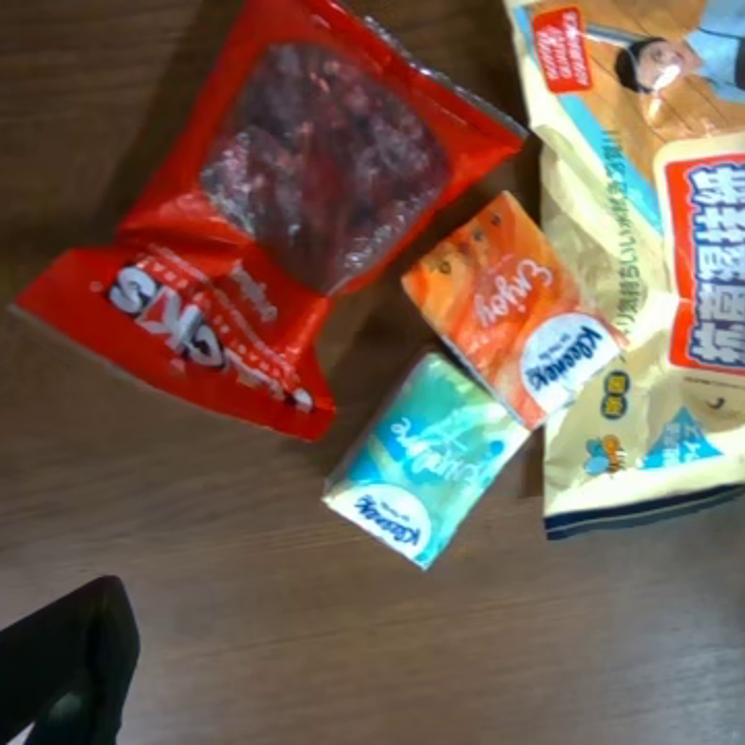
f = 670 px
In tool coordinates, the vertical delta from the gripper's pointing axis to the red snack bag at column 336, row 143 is 0.041 m up.
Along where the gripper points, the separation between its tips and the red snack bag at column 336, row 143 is 0.172 m.
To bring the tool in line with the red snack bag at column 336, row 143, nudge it left.
